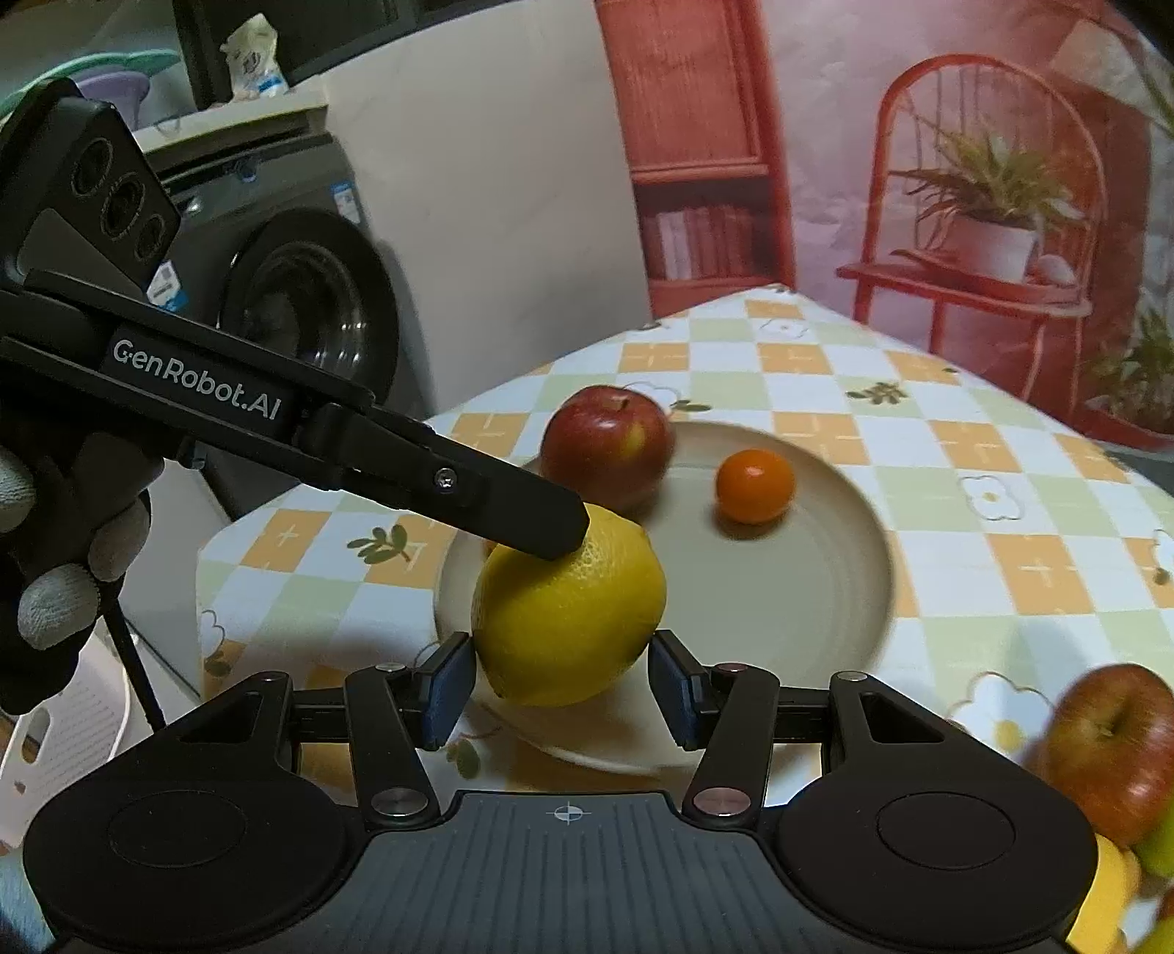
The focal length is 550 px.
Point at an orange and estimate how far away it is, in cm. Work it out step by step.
Pixel: (756, 481)
Edge pixels: (755, 448), (755, 524)
Apparent size = 524 - 448 = 76 px
True size ≈ 3.6 cm
Depth = focal length · true size / apparent size = 550 · 3.6 / 76 = 26.1 cm
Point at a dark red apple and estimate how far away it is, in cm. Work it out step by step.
Pixel: (609, 442)
Edge pixels: (553, 417), (664, 473)
Apparent size = √((664 - 553)² + (473 - 417)²) = 124 px
True size ≈ 5.8 cm
Depth = focal length · true size / apparent size = 550 · 5.8 / 124 = 25.7 cm
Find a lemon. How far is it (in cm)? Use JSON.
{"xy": [564, 627], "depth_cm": 12.8}
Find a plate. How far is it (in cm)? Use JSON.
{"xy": [792, 597], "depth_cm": 22.0}
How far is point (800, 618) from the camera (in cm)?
21.0
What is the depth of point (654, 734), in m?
0.184
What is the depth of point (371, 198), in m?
1.028
